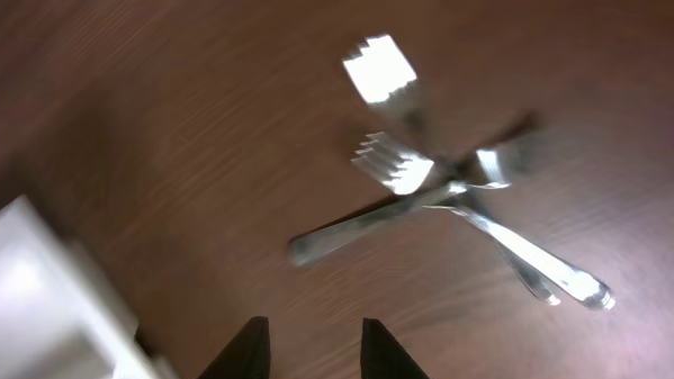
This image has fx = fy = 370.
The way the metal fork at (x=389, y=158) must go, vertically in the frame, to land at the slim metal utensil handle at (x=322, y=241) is down.
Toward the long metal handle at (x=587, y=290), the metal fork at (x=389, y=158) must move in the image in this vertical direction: down.
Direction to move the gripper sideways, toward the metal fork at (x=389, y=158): right.
